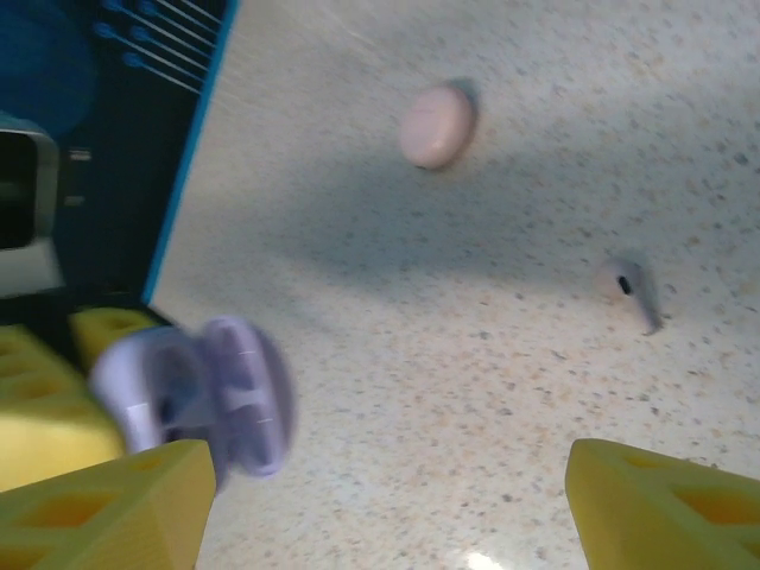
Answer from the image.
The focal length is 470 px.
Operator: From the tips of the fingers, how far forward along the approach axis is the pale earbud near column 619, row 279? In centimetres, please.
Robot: 9.2
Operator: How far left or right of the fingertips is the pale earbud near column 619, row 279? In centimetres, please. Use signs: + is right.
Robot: 8.9
